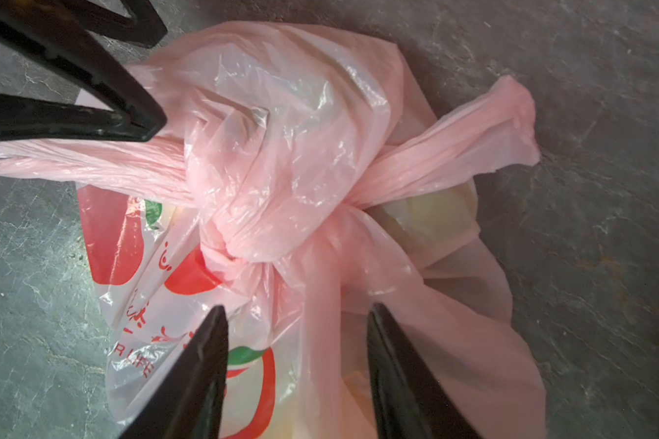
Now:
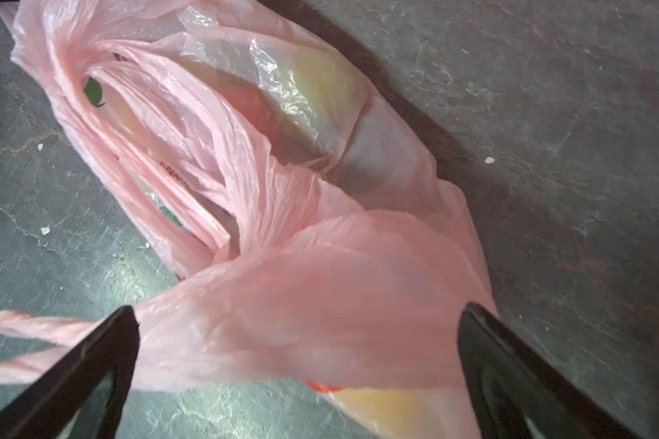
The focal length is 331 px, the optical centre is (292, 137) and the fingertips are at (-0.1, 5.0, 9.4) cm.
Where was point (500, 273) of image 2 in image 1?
[518, 275]
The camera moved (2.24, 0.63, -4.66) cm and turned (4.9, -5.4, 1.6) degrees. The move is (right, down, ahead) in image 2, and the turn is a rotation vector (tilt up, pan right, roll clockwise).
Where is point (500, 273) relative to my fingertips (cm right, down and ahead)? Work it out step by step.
Match in image 1: (518, 275)
Lens distortion: small
With the camera's turn undone = (518, 275) rotated by (-4.9, 5.4, -1.6) degrees = (583, 314)
Shift in x = 583 - 500 = 83 px
Pixels from centre = 583 - 292 = 291 px
Depth = (focal length * move right - pixels from centre * move ahead) / shift = (331 * 2.24 - 291 * (-4.66)) / 83 = (741.44 - (-1356.06)) / 83 = 2097.5 / 83 = 25.3 cm
Right of the camera ≈ 15.9 cm
Down from the camera ≈ 9.8 cm
Offset = (right, down, depth) - fingertips = (15.9, 9.8, 25.3) - (-0.1, 5.0, 9.4) = (16.0, 4.8, 15.9) cm
Between the fingers? no
